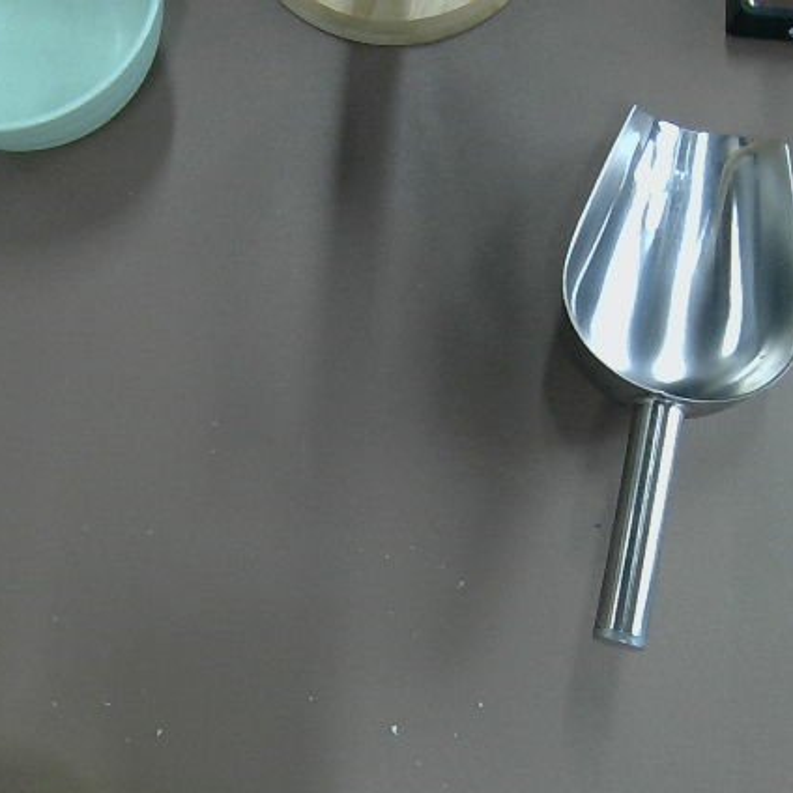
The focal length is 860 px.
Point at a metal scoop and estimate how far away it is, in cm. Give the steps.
Location: (683, 260)
Edges: (600, 381), (790, 363)
Span in the image = √((790 - 600)² + (381 - 363)²) = 191 px
Real span ≈ 7.3 cm
Distance from the camera = focal length × real span / span in the image = 860 × 7.3 / 191 = 32.9 cm
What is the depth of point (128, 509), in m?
0.373
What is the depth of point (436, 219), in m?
0.392
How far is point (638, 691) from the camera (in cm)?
35.7
